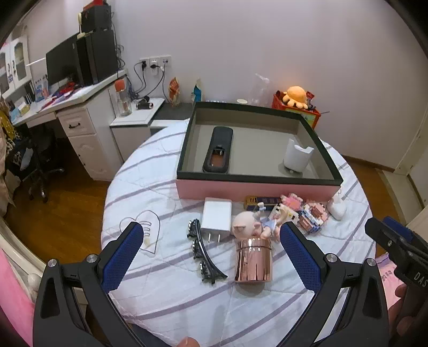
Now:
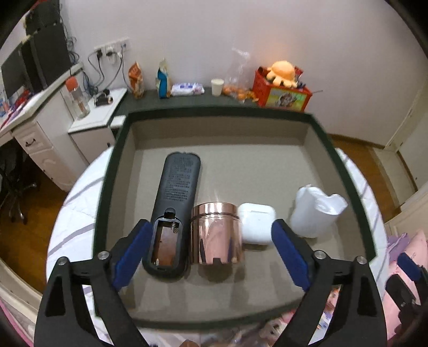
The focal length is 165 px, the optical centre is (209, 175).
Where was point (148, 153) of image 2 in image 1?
[203, 126]
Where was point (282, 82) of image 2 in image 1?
[295, 104]
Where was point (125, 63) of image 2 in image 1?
[165, 77]
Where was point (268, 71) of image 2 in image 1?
[284, 94]
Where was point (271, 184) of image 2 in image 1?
[272, 148]
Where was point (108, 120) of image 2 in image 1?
[149, 121]
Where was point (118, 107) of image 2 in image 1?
[157, 113]
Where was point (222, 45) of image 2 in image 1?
[247, 71]
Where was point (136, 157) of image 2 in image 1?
[195, 127]
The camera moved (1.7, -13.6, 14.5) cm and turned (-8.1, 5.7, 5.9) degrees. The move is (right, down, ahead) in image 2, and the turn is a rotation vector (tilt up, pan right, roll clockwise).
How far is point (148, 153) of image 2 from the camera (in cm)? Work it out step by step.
In image 1: (203, 126)
Lens distortion: small
With the camera's turn undone = (203, 126) rotated by (8.1, -5.7, -5.9) degrees = (179, 100)
Shift in y = 100 − 153 = -53 px
Pixels from centre = 100 − 175 = -75 px
Depth = (focal length × move down − pixels from centre × move ahead) ÷ shift = (165 × (-13.6) − (-75) × 14.5) ÷ (-53) = (-2244 − (-1087.5)) ÷ (-53) = -1156.5 ÷ (-53) = 21.8 cm
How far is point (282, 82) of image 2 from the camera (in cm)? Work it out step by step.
In image 1: (295, 104)
Lens distortion: too large to triangulate
Depth ≈ 75.2 cm
